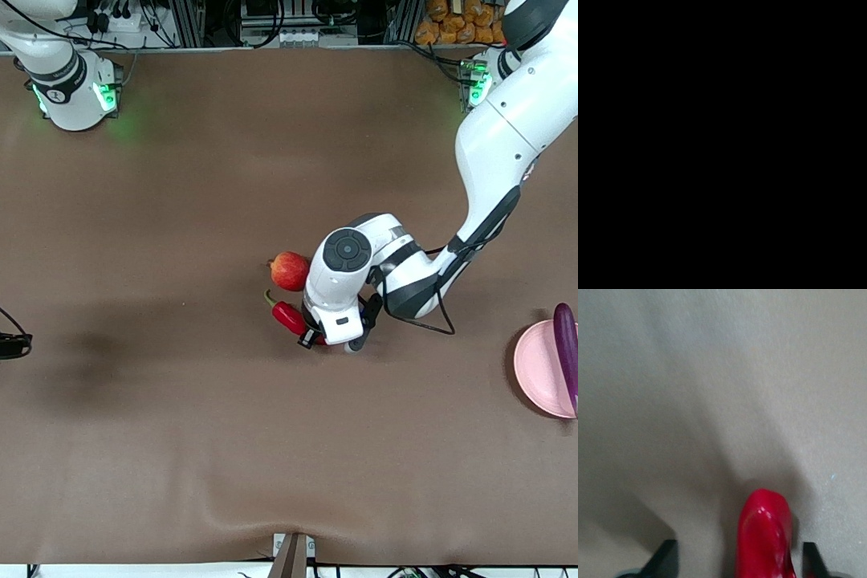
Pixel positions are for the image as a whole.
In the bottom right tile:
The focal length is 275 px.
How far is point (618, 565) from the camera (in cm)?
15.0
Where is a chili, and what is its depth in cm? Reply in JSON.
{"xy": [765, 557], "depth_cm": 13.6}
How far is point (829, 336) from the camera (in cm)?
13.5
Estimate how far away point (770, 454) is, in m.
0.145
